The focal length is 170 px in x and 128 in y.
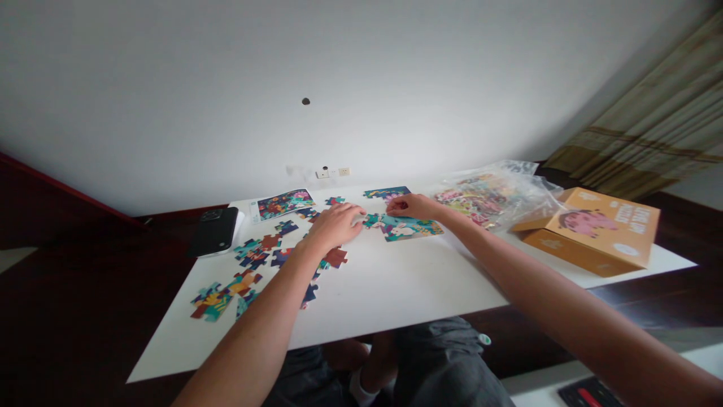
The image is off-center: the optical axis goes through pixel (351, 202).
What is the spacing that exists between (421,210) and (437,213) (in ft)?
0.112

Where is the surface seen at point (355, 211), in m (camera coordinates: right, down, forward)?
(0.008, 0.026, 0.374)

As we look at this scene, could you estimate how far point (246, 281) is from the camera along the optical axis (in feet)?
1.082

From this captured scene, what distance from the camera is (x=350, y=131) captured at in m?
1.241

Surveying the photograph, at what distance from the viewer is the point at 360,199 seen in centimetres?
154.6

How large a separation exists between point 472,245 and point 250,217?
1.718ft

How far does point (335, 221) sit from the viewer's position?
33.4 cm

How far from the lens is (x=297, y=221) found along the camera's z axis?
45.3 cm

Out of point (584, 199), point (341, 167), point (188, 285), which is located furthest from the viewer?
point (341, 167)

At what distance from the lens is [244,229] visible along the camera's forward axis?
0.448m

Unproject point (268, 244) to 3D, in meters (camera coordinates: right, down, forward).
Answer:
(-0.192, 0.125, 0.399)

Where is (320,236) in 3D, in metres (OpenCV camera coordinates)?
(-0.055, 0.079, 0.306)

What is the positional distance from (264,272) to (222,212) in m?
0.239

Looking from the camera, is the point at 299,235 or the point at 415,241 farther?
the point at 299,235

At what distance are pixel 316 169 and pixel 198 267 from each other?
3.783ft

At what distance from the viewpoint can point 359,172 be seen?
4.639 ft

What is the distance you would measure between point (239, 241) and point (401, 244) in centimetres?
37.3

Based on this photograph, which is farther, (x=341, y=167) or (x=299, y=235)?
(x=341, y=167)

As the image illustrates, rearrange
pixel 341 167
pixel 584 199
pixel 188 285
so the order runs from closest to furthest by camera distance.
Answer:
pixel 188 285, pixel 584 199, pixel 341 167

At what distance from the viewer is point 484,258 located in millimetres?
290

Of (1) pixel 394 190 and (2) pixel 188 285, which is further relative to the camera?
(1) pixel 394 190

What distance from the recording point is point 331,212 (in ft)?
1.179

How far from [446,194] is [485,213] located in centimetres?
10.4
